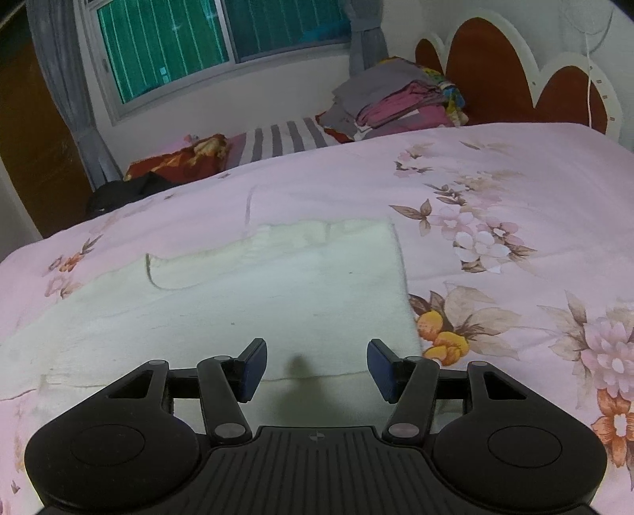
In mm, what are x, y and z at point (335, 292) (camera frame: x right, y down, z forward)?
(14, 14, 235)

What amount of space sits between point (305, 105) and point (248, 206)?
61.31 inches

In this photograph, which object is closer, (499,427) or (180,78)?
(499,427)

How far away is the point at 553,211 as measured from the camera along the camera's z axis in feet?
0.870

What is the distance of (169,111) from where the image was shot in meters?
1.450

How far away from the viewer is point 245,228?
32.3 cm

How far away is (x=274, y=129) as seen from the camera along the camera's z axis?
1.530 m

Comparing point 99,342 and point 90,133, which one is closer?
point 99,342

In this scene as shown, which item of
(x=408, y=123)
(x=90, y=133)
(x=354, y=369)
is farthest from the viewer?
(x=90, y=133)

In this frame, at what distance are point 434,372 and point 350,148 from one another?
42.7 centimetres

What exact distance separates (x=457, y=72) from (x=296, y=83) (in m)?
0.929

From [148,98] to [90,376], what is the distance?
1.879 meters

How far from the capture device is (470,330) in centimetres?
19.1

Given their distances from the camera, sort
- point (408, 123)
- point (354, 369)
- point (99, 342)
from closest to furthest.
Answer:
point (354, 369) → point (99, 342) → point (408, 123)

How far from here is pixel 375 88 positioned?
1168 mm

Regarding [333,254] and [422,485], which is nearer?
[422,485]

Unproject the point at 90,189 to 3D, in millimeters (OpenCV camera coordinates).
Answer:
(-1604, -593, 1553)

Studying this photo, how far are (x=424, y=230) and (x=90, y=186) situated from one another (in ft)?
7.188

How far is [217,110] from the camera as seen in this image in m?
1.523

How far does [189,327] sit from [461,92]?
150.7 cm

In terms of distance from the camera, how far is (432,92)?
1027mm

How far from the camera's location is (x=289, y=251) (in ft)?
0.922

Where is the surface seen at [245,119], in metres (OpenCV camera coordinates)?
(-0.447, -0.951, 1.589)
